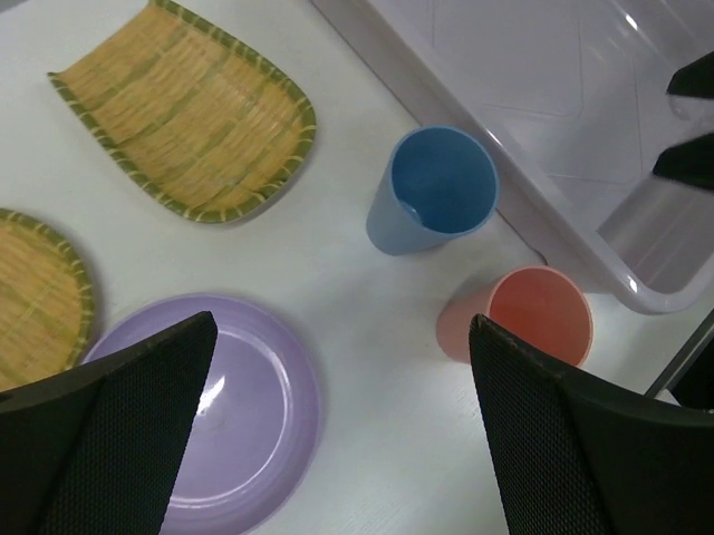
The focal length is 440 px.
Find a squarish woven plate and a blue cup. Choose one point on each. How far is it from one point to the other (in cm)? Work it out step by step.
Squarish woven plate: pixel (206, 125), depth ≈ 41.4 cm
Blue cup: pixel (437, 194), depth ≈ 40.3 cm
Difference in the image plane ≈ 22.7 cm
Depth difference = 41.4 − 40.3 = 1.1 cm
Total distance = √(difference in the image plane² + depth difference²) = √(22.7² + 1.1²) = 22.7 cm
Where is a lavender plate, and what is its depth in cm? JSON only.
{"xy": [253, 439], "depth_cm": 37.5}
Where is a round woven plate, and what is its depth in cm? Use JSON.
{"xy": [46, 287], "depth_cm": 35.5}
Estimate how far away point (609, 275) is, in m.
0.360
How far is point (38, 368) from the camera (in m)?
0.342
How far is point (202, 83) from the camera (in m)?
0.414
